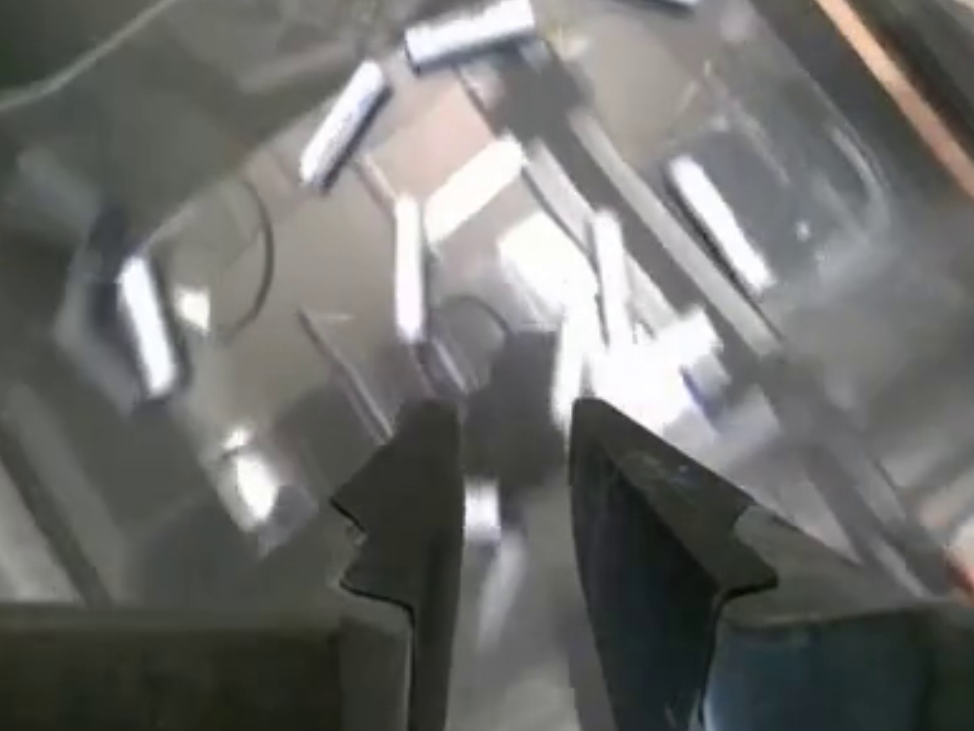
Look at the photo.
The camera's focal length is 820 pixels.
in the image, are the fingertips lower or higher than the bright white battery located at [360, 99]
lower
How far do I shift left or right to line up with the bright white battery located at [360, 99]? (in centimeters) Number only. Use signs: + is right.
-3.1
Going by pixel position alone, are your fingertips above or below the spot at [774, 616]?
above
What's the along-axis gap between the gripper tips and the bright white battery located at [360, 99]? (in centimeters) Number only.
16.4
